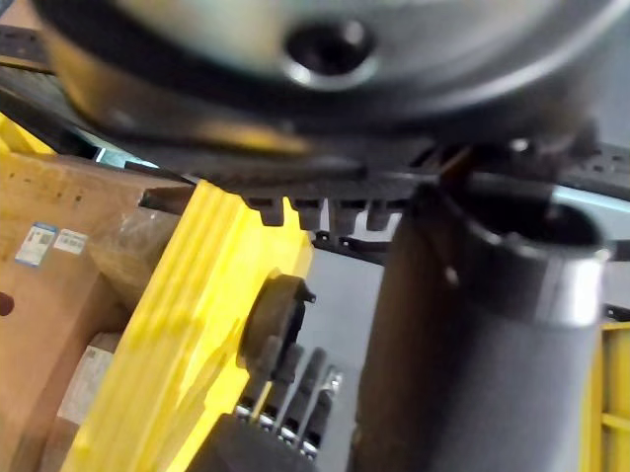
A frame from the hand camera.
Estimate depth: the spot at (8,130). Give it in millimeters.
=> 492 mm
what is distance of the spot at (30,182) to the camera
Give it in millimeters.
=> 464 mm
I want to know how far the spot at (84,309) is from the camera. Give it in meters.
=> 0.414 m
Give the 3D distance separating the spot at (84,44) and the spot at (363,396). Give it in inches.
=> 3.3 in
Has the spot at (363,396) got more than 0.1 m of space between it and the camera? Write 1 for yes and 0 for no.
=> 0
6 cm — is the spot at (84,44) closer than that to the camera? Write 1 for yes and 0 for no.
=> 1
